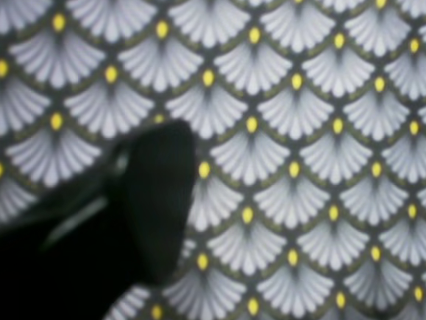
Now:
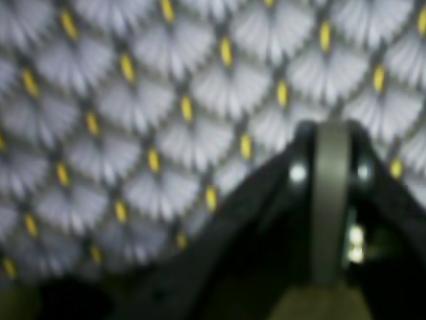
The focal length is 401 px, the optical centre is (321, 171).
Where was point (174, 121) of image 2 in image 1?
[233, 226]
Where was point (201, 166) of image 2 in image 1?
[249, 271]
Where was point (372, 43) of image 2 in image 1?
[409, 184]
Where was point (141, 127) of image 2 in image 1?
[200, 228]
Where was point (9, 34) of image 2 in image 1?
[98, 127]
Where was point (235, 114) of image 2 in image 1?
[290, 227]
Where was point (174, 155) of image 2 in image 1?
[225, 257]
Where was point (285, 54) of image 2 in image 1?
[341, 182]
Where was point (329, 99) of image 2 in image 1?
[371, 224]
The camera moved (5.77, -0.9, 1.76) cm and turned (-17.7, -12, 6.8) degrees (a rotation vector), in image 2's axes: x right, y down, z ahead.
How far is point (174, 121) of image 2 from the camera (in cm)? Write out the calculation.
Match in image 1: (233, 226)
Lens distortion: small
Without the rotation = (233, 226) rotated by (17.7, 12, -6.8) degrees = (318, 106)
Parallax in x = 318 - 174 = 144 px
Pixels from centre = 318 - 321 = -3 px
Depth = (focal length * move right - pixels from centre * move ahead) / parallax = (401 * 5.77 - (-3) * 1.76) / 144 = (2313.77 - (-5.28)) / 144 = 2319.05 / 144 = 16.1 cm
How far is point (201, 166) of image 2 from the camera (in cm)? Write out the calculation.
Match in image 1: (249, 271)
Lens distortion: small
Without the rotation = (249, 271) rotated by (17.7, 12, -6.8) degrees = (340, 147)
Parallax in x = 340 - 201 = 139 px
Pixels from centre = 340 - 321 = 19 px
Depth = (focal length * move right - pixels from centre * move ahead) / parallax = (401 * 5.77 - 19 * 1.76) / 139 = (2313.77 - 33.44) / 139 = 2280.33 / 139 = 16.4 cm
